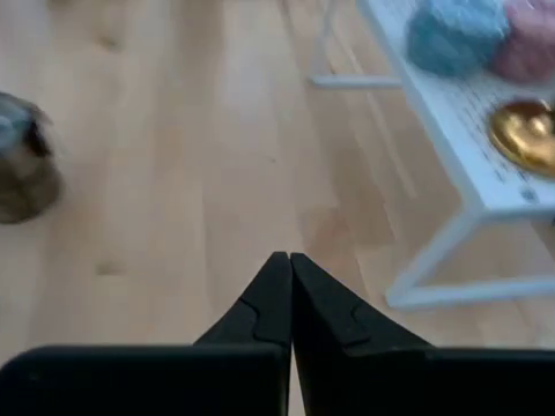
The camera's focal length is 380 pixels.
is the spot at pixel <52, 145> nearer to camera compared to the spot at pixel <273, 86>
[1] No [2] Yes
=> 2
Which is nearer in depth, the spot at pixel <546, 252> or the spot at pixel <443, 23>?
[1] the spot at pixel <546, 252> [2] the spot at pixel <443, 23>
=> 2
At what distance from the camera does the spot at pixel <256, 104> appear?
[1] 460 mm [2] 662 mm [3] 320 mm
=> 1
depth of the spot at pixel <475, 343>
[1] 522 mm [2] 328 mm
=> 2
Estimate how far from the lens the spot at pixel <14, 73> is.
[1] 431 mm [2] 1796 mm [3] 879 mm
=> 1
